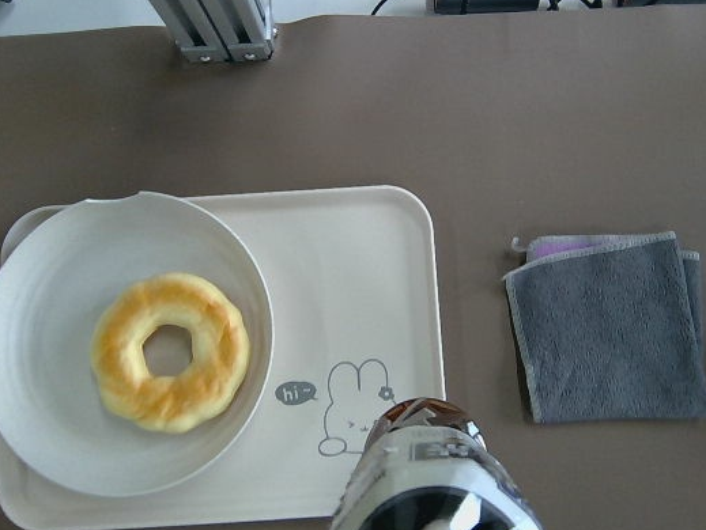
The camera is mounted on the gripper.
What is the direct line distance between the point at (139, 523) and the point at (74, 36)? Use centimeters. 36.1 cm
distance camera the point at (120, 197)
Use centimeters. 47.0 cm
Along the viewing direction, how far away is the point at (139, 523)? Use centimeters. 44.3 cm
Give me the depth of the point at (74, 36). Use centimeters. 48.5 cm
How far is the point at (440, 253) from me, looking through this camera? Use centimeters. 45.4 cm
